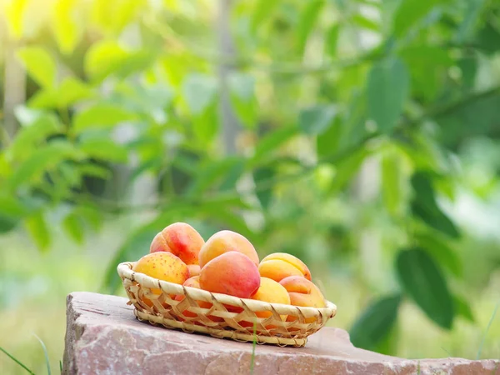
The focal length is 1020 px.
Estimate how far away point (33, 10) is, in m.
1.312
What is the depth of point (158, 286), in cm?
86.3
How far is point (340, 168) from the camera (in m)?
1.336
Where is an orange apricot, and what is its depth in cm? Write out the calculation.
Location: (226, 247)
Opposite edges: (200, 250), (252, 245)
Apparent size = sqrt((252 - 200)^2 + (250 - 245)^2) = 52 px
Real size: about 4.8 cm
Distance from the camera = focal length * real size / apparent size = 1020 * 4.8 / 52 = 94.2 cm
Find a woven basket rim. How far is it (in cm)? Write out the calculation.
Location: (222, 297)
Opposite edges: (118, 273), (333, 315)
Apparent size = sqrt((333 - 118)^2 + (315 - 273)^2) = 219 px
Real size: about 18.7 cm
Distance from the camera = focal length * real size / apparent size = 1020 * 18.7 / 219 = 87.1 cm
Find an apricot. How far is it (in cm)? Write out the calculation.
Location: (231, 275)
Opposite edges: (200, 273), (259, 277)
Apparent size = sqrt((259 - 200)^2 + (277 - 273)^2) = 59 px
Real size: about 5.2 cm
Distance from the camera = focal length * real size / apparent size = 1020 * 5.2 / 59 = 89.9 cm
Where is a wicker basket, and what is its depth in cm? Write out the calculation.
Location: (219, 312)
Opposite edges: (127, 293), (317, 330)
Apparent size = sqrt((317 - 127)^2 + (330 - 293)^2) = 194 px
Real size: about 16.9 cm
Distance from the camera = focal length * real size / apparent size = 1020 * 16.9 / 194 = 88.9 cm
